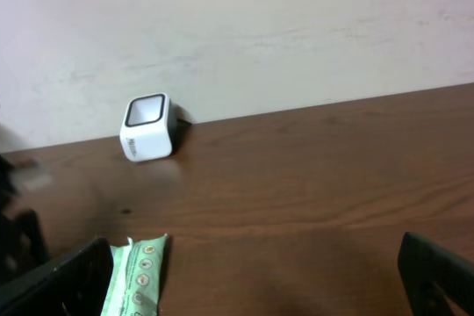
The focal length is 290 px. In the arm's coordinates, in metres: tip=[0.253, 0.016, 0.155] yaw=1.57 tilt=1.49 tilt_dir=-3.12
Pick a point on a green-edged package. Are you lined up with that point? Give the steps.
Green-edged package: pixel (133, 290)
Spot straight below the gripper: below the picture
Gap right in the picture ≈ -0.139 m
Gap up in the picture ≈ 0.101 m
Picture right, in the arm's axes = (cos(yaw), sin(yaw)) = (cos(1.57), sin(1.57)) = (0.001, 1.000)
Picture up, in the arm's axes = (-sin(yaw), cos(yaw)) = (-1.000, 0.001)
Move = gap right × picture right + gap up × picture up = -0.139 × (0.001, 1.000) + 0.101 × (-1.000, 0.001) = (-0.101, -0.139) m
New position = tip + move = (0.253, 0.016) + (-0.101, -0.139) = (0.152, -0.123) m
Distance to move = √((-0.101)² + (-0.139)²) = 0.172 m
Lined up (within 0.02 m)? 0.172 ≥ 0.02, so no
